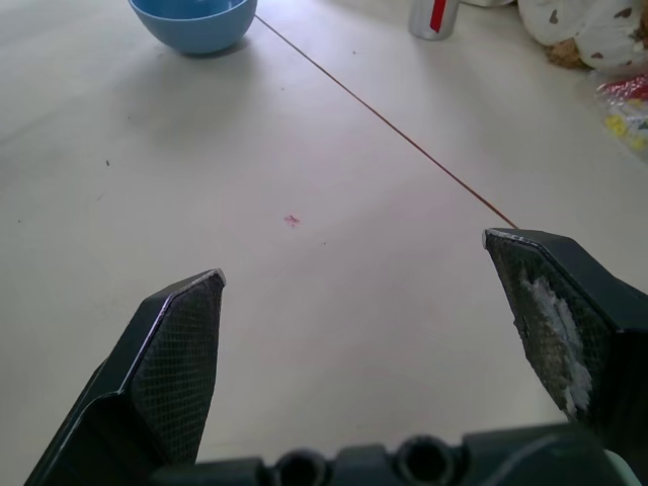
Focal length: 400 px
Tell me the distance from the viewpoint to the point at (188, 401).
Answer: 74 mm
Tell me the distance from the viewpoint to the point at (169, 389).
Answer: 69 mm
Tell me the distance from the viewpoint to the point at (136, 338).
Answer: 68 mm
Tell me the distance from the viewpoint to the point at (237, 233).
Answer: 273 mm
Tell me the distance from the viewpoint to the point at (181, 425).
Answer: 70 mm
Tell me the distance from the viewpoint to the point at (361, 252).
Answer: 275 mm
